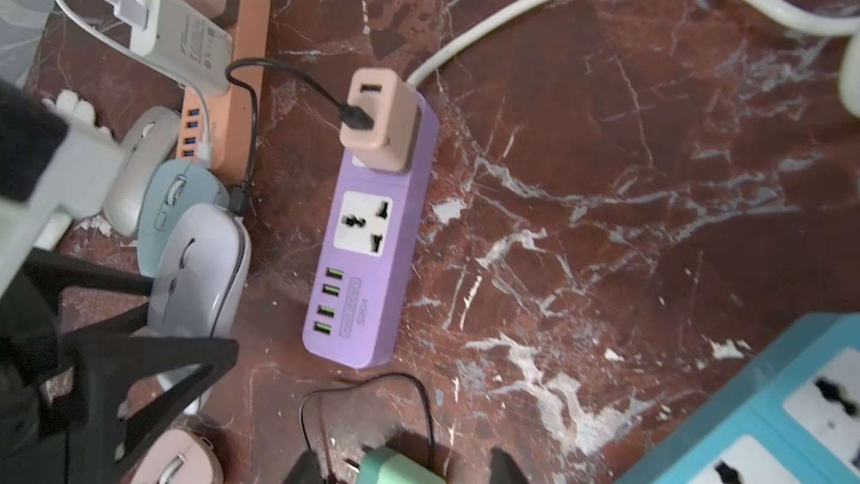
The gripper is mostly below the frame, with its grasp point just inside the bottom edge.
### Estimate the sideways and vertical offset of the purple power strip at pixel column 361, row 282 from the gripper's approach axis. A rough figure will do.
Move the gripper 3 cm to the left and 4 cm down.

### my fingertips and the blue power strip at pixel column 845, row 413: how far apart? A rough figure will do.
It's 18 cm.

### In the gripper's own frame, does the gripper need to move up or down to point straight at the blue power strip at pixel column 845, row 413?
In the gripper's own frame, pointing straight at the blue power strip at pixel column 845, row 413 requires the gripper to move down.

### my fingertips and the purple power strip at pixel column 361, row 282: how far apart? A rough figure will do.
It's 15 cm.

